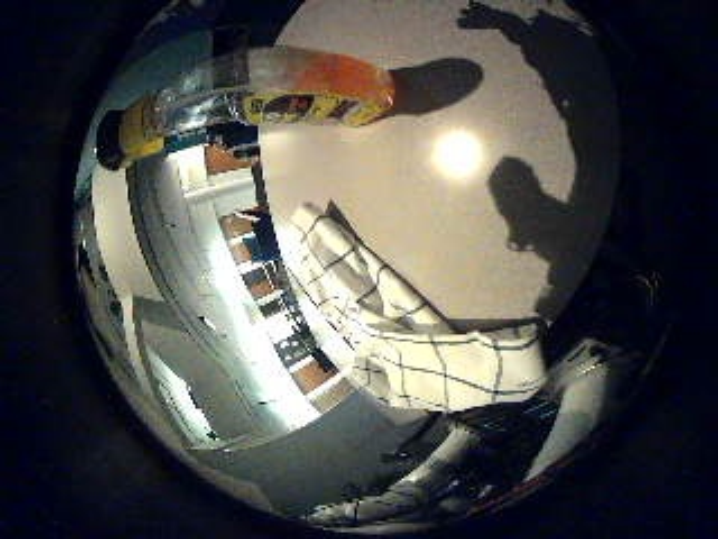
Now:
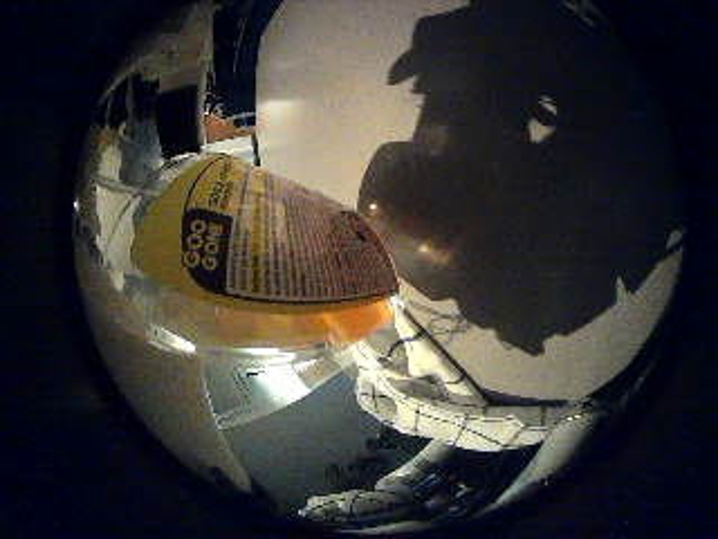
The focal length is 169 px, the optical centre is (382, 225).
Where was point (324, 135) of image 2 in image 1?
[315, 147]
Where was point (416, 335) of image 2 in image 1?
[381, 268]
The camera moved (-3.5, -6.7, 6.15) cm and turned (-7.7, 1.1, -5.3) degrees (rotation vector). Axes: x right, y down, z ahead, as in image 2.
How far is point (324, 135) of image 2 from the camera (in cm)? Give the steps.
In image 1: (315, 147)
Lens distortion: too large to triangulate
Depth by eye ≈ 13.8 cm
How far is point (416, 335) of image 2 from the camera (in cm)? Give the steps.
In image 1: (381, 268)
Lens distortion: too large to triangulate
Depth by eye ≈ 11.9 cm
